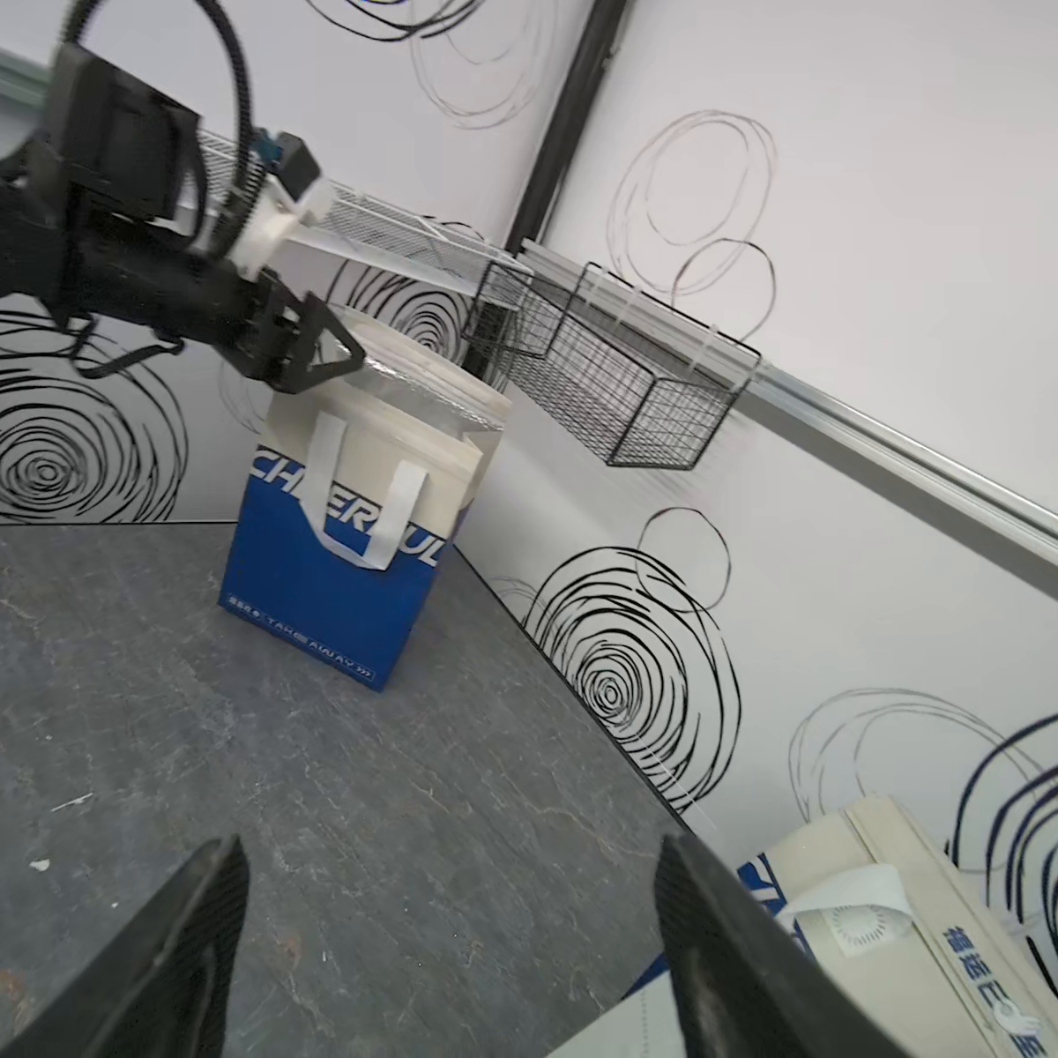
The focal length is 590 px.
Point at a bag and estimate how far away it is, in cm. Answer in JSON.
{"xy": [374, 453], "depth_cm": 53.8}
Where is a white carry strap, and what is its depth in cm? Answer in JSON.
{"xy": [326, 435], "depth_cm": 52.7}
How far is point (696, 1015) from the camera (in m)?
0.083
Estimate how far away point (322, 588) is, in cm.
58.8
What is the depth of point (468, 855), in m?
0.521
